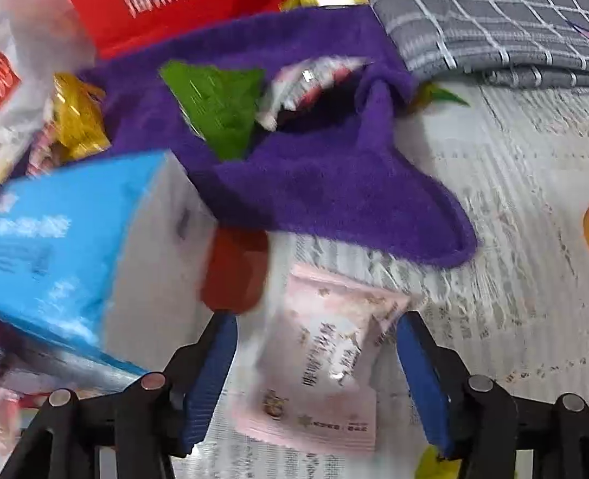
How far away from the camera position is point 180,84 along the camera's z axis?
16.8 cm

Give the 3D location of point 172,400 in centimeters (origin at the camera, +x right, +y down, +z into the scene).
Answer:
(-3.0, 3.8, 7.0)

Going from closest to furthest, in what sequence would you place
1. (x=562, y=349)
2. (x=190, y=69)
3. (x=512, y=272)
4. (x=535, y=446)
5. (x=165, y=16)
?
1. (x=535, y=446)
2. (x=562, y=349)
3. (x=512, y=272)
4. (x=190, y=69)
5. (x=165, y=16)

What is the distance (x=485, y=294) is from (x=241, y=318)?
0.108 m

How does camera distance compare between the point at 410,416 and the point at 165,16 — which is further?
the point at 165,16

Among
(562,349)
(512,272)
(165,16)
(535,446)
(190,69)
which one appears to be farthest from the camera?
(165,16)

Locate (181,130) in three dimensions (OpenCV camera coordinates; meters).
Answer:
(-0.085, -0.081, 0.231)

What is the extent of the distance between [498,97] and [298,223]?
6.84 inches

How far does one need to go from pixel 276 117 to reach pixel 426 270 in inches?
4.70

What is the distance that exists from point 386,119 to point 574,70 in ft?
0.648

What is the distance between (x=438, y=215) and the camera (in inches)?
5.19

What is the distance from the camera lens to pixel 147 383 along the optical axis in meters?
0.072

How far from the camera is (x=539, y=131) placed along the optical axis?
0.166 metres

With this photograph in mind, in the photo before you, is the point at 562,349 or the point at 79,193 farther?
the point at 79,193

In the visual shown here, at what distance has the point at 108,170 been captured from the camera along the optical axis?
0.132 meters

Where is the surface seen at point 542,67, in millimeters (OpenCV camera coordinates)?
(183, -129, 174)

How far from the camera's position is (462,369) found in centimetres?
7.6

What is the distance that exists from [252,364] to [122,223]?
0.077 metres

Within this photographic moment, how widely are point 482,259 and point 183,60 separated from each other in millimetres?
319

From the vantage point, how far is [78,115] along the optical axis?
237mm

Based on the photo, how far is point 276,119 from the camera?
186 millimetres

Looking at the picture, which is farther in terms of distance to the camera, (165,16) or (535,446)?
(165,16)

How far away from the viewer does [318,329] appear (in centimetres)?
13.2
